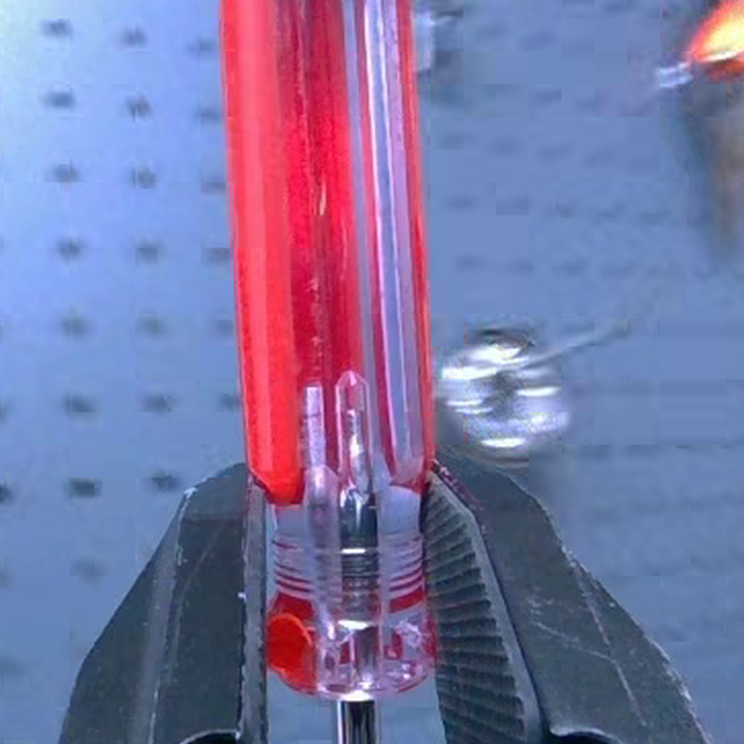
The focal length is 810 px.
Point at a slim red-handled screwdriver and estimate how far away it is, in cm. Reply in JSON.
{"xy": [314, 7], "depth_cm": 9.1}
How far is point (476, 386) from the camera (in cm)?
27.8
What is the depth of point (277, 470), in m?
0.096
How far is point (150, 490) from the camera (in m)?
0.257
